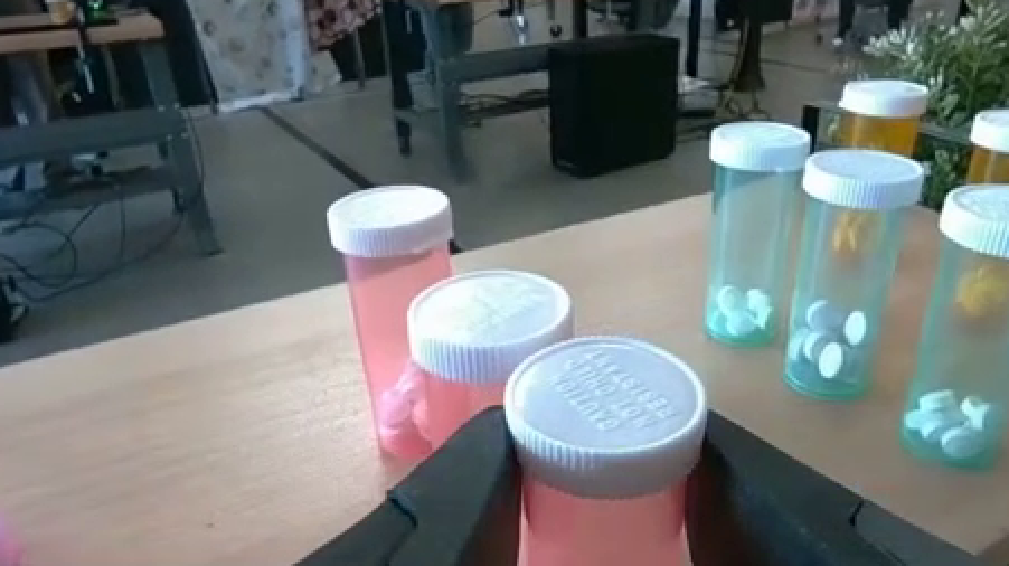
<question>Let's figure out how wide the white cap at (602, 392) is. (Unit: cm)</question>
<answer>Roughly 2.5 cm.</answer>
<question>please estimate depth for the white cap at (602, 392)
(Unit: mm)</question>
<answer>Somewhere near 97 mm.</answer>
